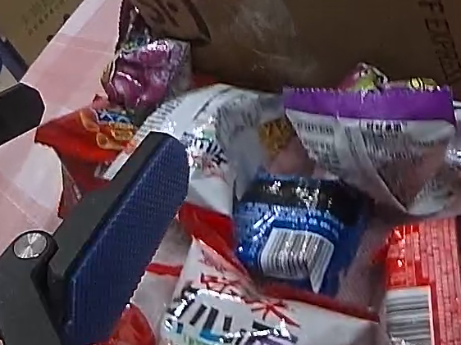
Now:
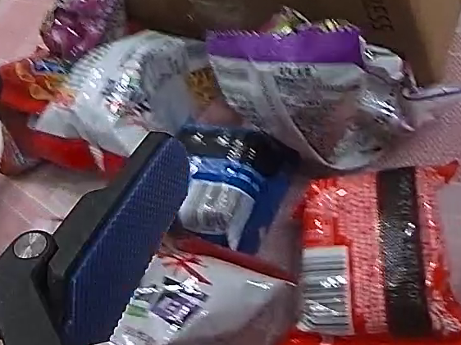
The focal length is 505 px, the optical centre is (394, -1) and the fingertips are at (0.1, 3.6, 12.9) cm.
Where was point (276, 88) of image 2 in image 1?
[363, 142]
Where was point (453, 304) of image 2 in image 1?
out of view
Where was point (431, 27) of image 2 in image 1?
out of view
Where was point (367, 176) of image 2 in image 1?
[446, 221]
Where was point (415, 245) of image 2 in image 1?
out of view
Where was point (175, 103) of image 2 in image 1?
[248, 154]
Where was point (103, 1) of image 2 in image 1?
[168, 53]
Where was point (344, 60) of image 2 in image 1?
[436, 118]
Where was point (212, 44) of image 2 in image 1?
[289, 99]
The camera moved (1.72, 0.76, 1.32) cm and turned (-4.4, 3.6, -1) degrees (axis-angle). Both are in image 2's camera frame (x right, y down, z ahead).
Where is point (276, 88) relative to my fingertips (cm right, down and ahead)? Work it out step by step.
Match in image 1: (363, 142)
Lens distortion: small
With the camera's turn undone = (363, 142) rotated by (4.4, -3.6, 1) degrees = (330, 101)
Shift in x = 330 - 276 = 54 px
Pixels from centre = 330 - 394 = -64 px
Depth = (focal length * move right - pixels from centre * move ahead) / shift = (505 * 1.72 - (-64) * 1.32) / 54 = (868.6 - (-84.48)) / 54 = 953.08 / 54 = 17.6 cm
Right of the camera: about -4.3 cm
Down from the camera: about 3.2 cm
From the fingertips = (right, down, depth) - fingertips = (-4.3, 3.2, 17.6) - (0.1, 3.6, 12.9) = (-4.4, -0.4, 4.7) cm
If I closed now, would that point be between the fingertips? no
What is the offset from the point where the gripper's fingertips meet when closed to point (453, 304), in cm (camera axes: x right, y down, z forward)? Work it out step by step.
Match in image 1: out of view, so can't triangulate
Estimated depth: about 15.0 cm
Right of the camera: about 2.0 cm
Down from the camera: about 10.5 cm
From the fingertips = (right, down, depth) - fingertips = (2.0, 10.5, 15.0) - (0.1, 3.6, 12.9) = (1.9, 6.9, 2.1) cm
If I closed now, would that point be between the fingertips? no
